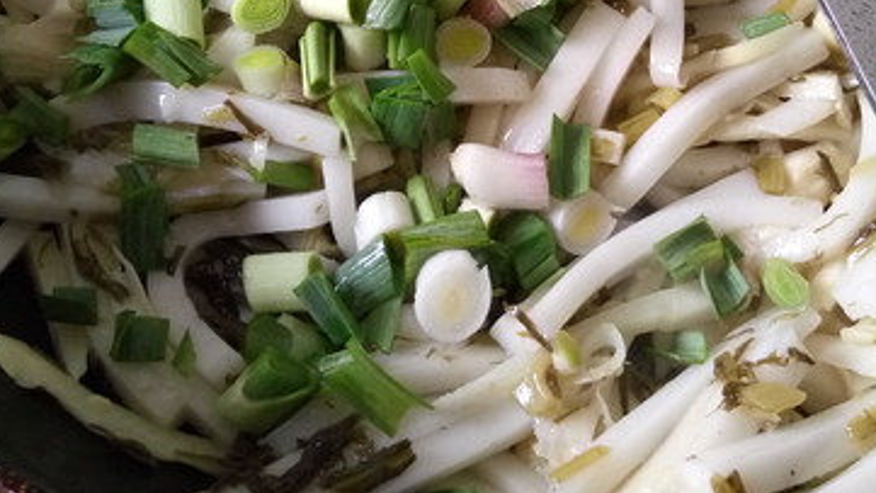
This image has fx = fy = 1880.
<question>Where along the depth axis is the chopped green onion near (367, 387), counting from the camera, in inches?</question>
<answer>~14.6 in.</answer>
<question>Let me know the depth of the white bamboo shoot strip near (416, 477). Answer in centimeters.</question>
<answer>~36.8 cm.</answer>
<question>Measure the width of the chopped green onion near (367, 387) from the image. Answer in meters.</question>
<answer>~0.010 m.</answer>
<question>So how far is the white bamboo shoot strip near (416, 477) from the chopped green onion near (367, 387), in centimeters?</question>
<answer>~2.0 cm.</answer>
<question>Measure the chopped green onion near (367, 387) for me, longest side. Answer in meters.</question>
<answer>~0.019 m.</answer>
